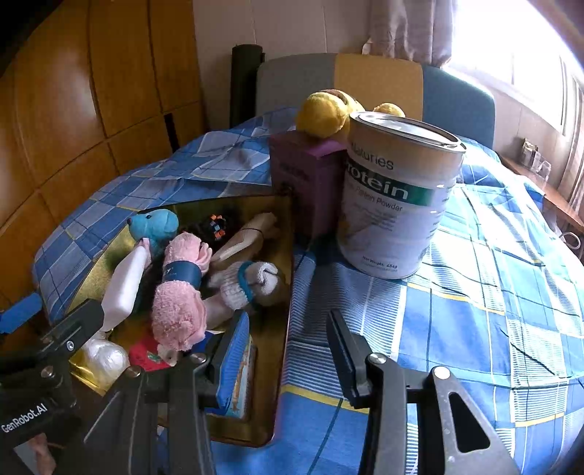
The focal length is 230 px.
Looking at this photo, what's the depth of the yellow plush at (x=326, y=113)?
about 21.5 centimetres
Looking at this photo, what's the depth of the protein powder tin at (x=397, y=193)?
about 17.4 centimetres
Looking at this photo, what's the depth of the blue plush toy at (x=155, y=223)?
about 25.8 centimetres
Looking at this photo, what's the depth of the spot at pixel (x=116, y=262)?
about 27.5 centimetres
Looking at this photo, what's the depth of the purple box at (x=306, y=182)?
about 25.5 centimetres
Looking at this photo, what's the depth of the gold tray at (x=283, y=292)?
about 19.0 centimetres
